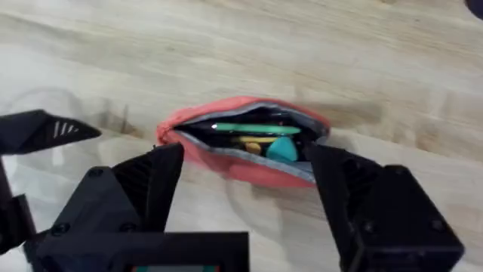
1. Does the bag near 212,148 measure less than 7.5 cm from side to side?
no
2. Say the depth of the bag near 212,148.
33 cm
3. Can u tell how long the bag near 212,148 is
18 cm
